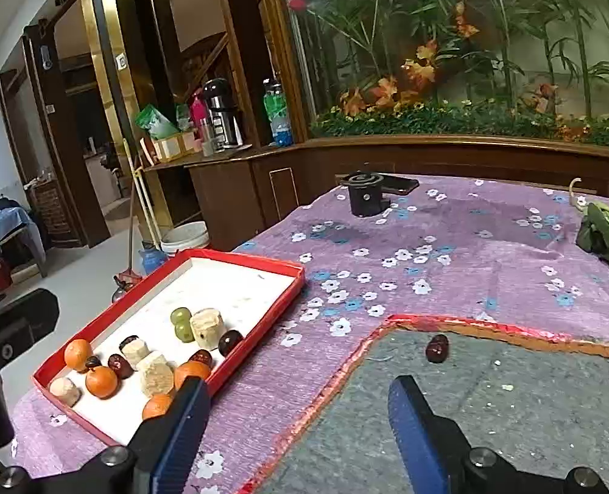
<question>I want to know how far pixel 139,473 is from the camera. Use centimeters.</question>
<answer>About 6.6 cm.</answer>
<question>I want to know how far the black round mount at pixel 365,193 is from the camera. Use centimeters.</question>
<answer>About 62.7 cm.</answer>
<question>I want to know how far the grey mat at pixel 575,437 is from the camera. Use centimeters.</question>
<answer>About 19.1 cm.</answer>
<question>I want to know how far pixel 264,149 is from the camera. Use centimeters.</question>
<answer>About 167.2 cm.</answer>
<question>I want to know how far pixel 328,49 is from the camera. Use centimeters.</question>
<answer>About 144.0 cm.</answer>
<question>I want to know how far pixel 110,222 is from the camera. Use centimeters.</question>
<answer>About 397.2 cm.</answer>
